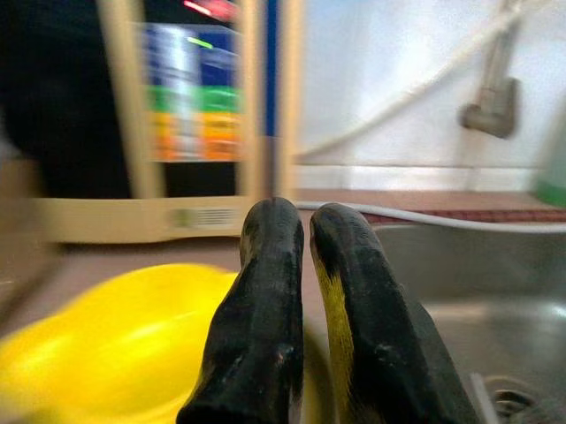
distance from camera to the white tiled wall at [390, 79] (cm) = 44
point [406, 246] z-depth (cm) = 44
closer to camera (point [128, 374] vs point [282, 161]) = point [128, 374]
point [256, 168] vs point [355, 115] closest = point [256, 168]
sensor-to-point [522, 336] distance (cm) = 47
